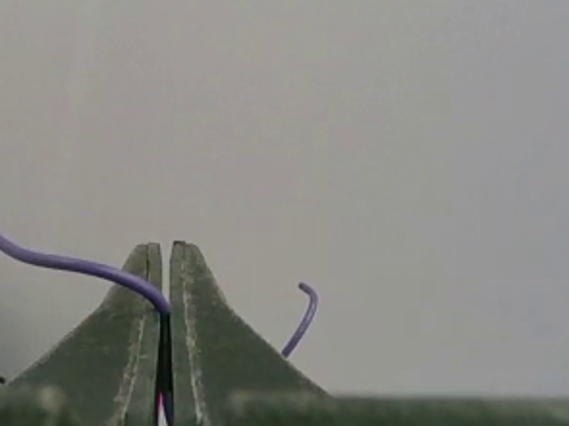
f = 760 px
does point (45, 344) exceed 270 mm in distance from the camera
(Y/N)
Y.

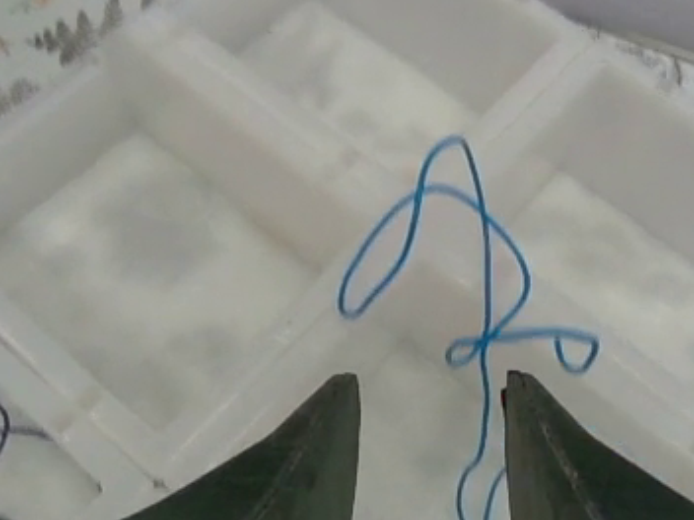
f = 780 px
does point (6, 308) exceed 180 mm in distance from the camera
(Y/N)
Y.

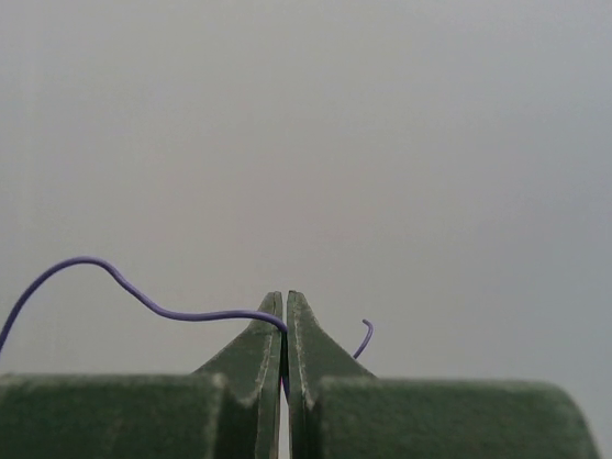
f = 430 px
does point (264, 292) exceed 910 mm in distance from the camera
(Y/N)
N.

